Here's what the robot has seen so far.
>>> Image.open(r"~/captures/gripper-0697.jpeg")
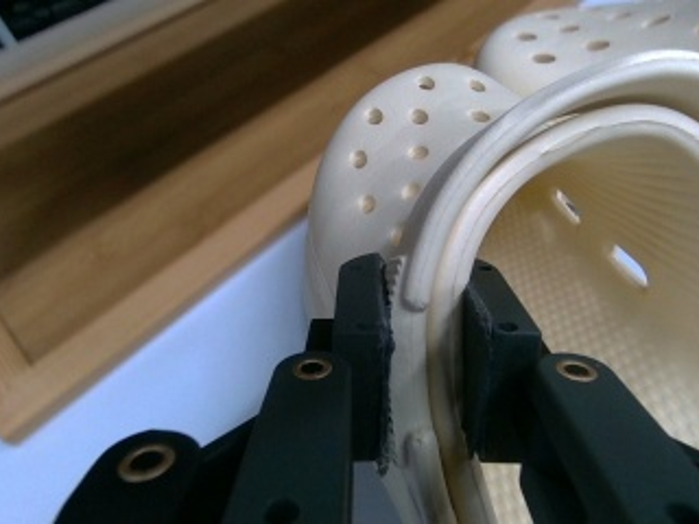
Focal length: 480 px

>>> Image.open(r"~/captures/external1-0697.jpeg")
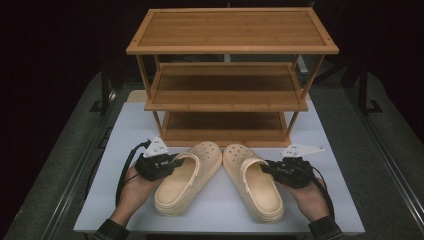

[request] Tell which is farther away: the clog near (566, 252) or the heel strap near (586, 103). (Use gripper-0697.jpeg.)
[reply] The clog
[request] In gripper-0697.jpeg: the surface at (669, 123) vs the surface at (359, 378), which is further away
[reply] The surface at (669, 123)
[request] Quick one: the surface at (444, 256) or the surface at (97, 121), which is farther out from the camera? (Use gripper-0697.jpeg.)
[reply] The surface at (97, 121)
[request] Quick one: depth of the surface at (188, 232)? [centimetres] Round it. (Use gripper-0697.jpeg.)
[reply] ~24 cm
